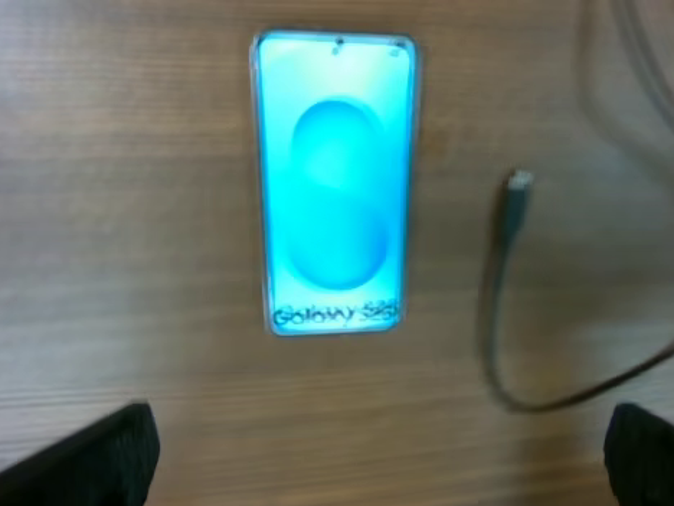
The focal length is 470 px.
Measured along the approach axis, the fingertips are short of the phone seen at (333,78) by 14.8 centimetres.
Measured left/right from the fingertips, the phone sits 2.3 centimetres left.
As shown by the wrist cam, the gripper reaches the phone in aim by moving up.
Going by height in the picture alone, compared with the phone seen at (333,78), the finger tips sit lower.
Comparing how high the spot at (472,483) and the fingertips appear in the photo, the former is lower.
